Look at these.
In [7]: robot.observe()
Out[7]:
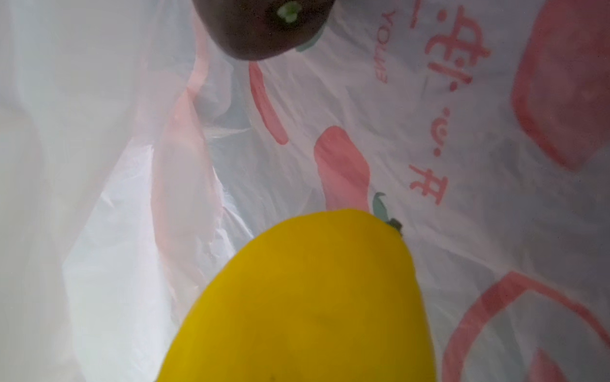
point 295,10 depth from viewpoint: 94 mm.
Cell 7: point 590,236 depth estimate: 84 mm.
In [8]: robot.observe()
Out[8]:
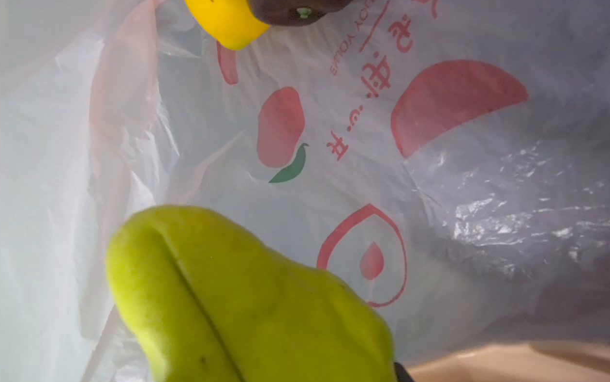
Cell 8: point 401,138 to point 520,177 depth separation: 37 mm.
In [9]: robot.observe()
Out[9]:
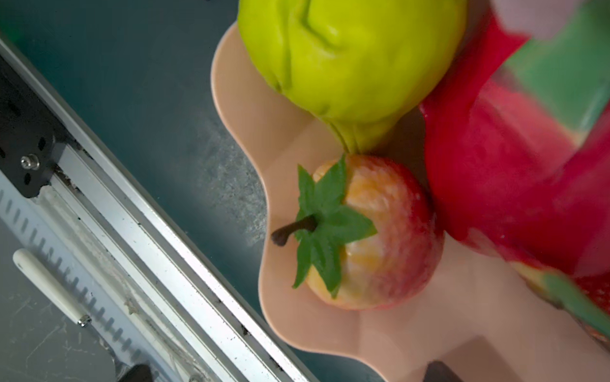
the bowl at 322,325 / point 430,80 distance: 103 mm.
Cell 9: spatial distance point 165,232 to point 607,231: 229 mm.
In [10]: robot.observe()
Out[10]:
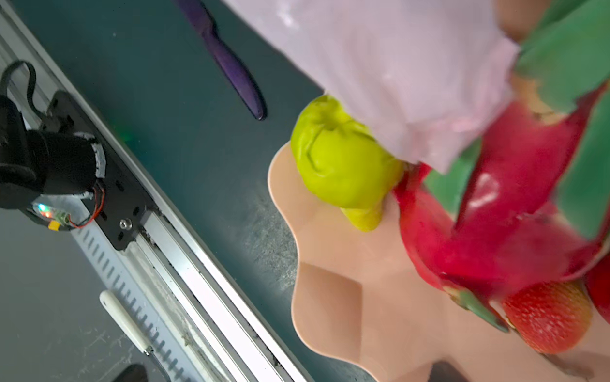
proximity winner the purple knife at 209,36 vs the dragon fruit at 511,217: The dragon fruit.
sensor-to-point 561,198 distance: 136 mm.
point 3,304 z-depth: 438 mm.
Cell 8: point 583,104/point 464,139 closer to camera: Point 583,104.
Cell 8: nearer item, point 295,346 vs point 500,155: Point 295,346.
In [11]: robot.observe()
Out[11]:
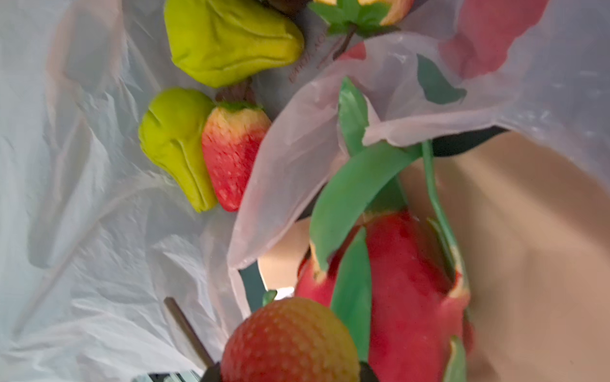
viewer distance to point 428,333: 137 mm.
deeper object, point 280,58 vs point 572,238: Point 280,58.
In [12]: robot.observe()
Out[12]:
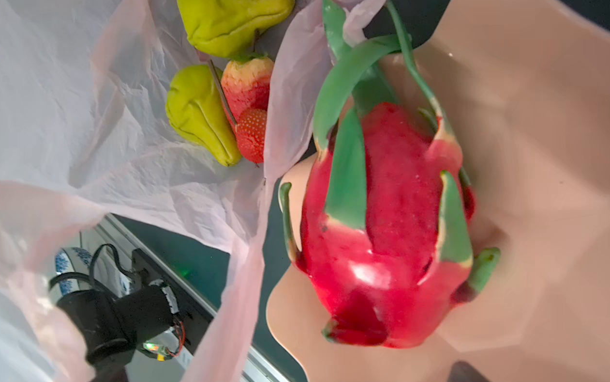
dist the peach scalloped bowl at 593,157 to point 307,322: 188 mm.
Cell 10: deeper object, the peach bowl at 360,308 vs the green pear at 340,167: The peach bowl.
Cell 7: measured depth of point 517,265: 104 mm.
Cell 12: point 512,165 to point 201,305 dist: 369 mm.
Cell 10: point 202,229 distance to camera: 319 mm.
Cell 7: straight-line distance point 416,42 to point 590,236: 63 mm.
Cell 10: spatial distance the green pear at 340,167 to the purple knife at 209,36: 224 mm.
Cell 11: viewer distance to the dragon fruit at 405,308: 138 mm.
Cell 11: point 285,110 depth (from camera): 179 mm.
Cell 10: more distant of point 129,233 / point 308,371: Point 129,233.
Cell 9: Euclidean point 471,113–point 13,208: 353 mm.
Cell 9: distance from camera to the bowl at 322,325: 146 mm.
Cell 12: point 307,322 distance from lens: 245 mm.
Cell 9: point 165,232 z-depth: 231 mm.
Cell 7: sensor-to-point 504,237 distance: 104 mm.
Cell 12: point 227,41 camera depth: 262 mm.
